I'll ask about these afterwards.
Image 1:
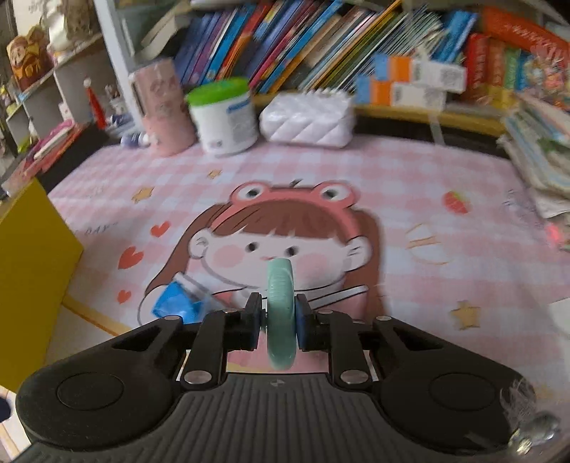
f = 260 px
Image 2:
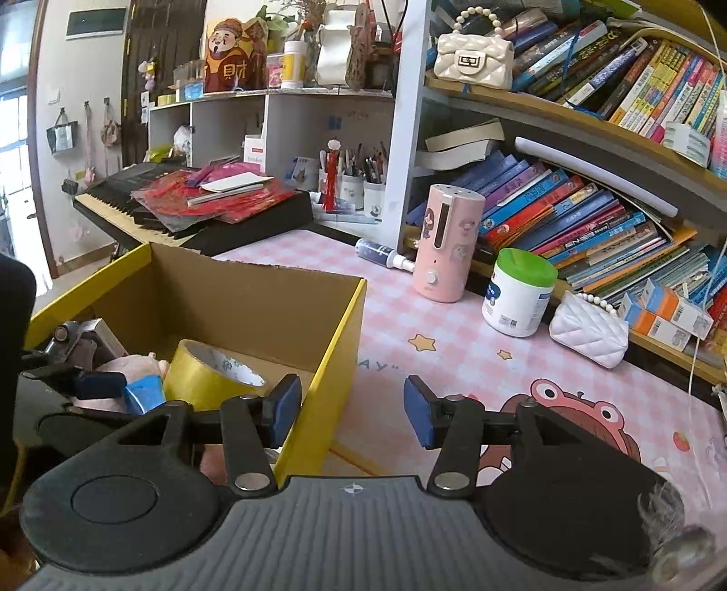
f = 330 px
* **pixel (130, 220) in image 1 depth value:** 31cm
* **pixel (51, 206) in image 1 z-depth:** 23cm
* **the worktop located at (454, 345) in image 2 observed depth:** 41cm
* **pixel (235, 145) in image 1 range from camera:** 37cm
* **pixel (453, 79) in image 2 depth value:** 43cm
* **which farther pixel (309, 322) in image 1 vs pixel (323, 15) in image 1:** Pixel (323, 15) in image 1
